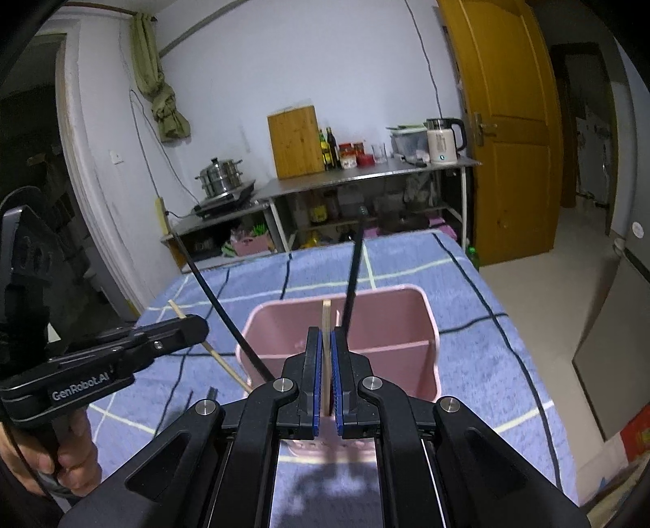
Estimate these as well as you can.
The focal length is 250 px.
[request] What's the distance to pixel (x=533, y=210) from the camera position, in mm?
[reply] Its depth is about 1177 mm.
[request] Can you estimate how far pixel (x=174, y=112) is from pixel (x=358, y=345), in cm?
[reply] Around 186.2 cm, point to point.
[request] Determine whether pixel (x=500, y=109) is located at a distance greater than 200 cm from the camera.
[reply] No.
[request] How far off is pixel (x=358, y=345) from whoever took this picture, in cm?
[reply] Its depth is about 22.8 cm.
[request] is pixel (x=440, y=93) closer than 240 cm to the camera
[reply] Yes.
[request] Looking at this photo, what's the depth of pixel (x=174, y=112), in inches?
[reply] It's 48.2 in away.
